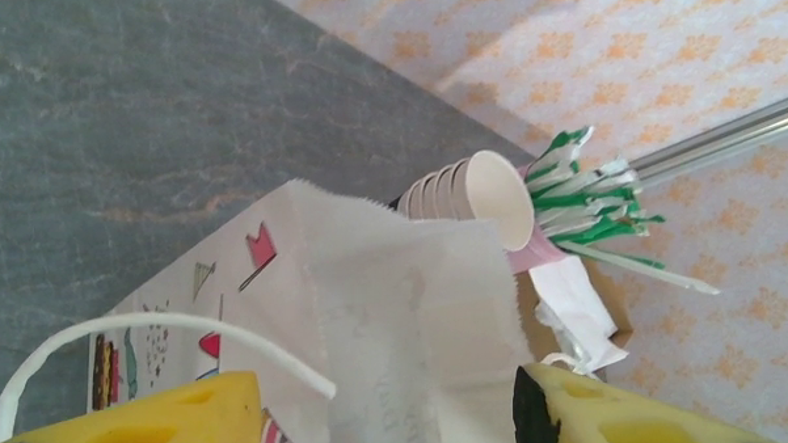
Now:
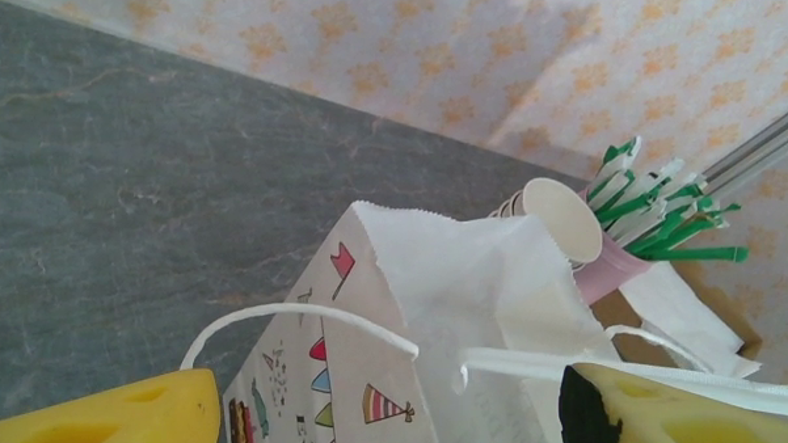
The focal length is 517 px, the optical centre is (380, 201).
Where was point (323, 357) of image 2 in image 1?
[215, 353]
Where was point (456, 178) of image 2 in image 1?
[395, 120]
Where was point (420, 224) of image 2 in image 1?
[364, 215]
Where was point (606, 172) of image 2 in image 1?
[552, 157]
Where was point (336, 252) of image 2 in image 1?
[255, 232]
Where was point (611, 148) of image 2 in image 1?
[563, 134]
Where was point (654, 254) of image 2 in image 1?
[574, 248]
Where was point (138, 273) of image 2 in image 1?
[2, 164]
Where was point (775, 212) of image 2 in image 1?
[677, 217]
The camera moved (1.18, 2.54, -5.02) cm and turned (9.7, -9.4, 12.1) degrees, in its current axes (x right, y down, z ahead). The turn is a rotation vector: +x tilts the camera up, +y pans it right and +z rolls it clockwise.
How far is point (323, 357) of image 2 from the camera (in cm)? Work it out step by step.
Same point in image 1: (215, 353)
Lens distortion: small
Corrected for the turn = (215, 353) rotated by (-9.7, 9.4, -12.1) degrees = (342, 471)
Disparity in y = 471 - 357 = 114 px
Pixels from centre = 471 - 201 = 270 px
Depth = (focal length * move down - pixels from centre * move ahead) / disparity = (517 * 2.54 - 270 * (-5.02)) / 114 = (1313.18 - (-1355.4)) / 114 = 2668.58 / 114 = 23.4 cm
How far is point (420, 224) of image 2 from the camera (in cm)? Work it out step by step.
Same point in image 1: (364, 215)
Lens distortion: small
Corrected for the turn = (364, 215) rotated by (-9.7, 9.4, -12.1) degrees = (462, 298)
Disparity in y = 298 - 224 = 74 px
Pixels from centre = 298 - 201 = 97 px
Depth = (focal length * move down - pixels from centre * move ahead) / disparity = (517 * 2.54 - 97 * (-5.02)) / 74 = (1313.18 - (-486.94)) / 74 = 1800.12 / 74 = 24.3 cm
